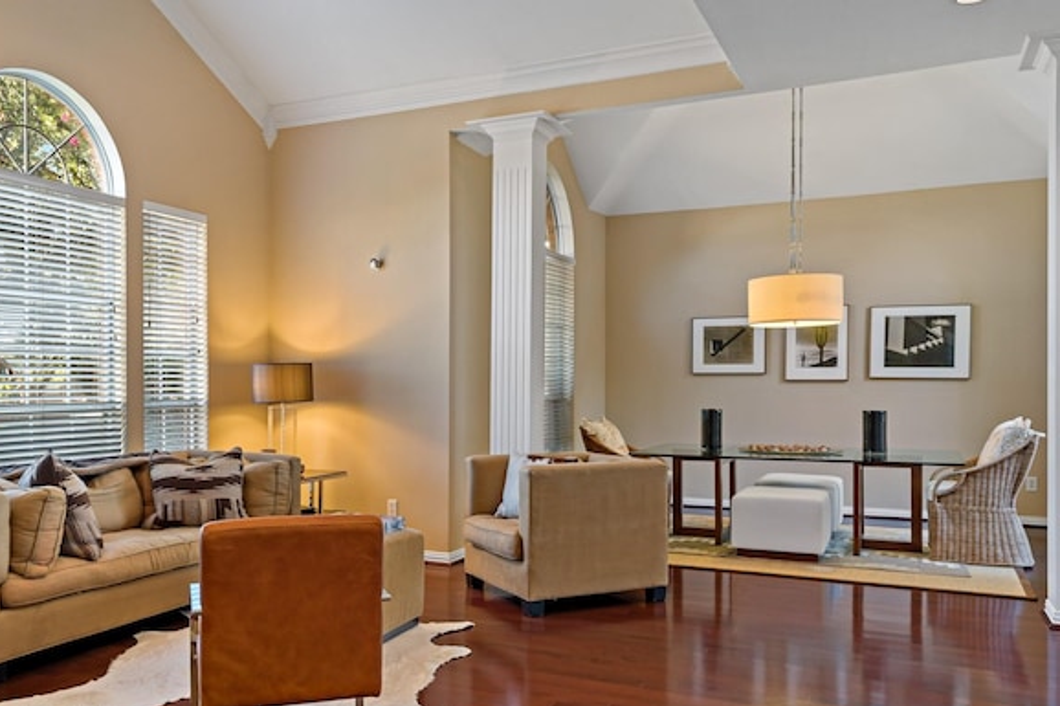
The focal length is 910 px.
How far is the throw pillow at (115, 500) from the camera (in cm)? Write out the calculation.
Endpoints: (110, 471), (128, 529)
Physical span ≈ 31.6 cm
Span in the image = √((128 − 110)² + (529 − 471)²) = 61 px
Distance = focal length × physical span ÷ span in the image = 910 × 31.6 ÷ 61 = 471.4 cm
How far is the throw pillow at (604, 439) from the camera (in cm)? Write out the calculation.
Endpoints: (580, 421), (629, 454)
Physical span ≈ 44.2 cm
Span in the image = √((629 − 580)² + (454 − 421)²) = 59 px
Distance = focal length × physical span ÷ span in the image = 910 × 44.2 ÷ 59 = 681.7 cm
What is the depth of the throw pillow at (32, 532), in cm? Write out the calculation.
Endpoints: (35, 487), (39, 577)
Physical span ≈ 37.5 cm
Span in the image = √((39 − 35)² + (577 − 487)²) = 90 px
Distance = focal length × physical span ÷ span in the image = 910 × 37.5 ÷ 90 = 379.2 cm
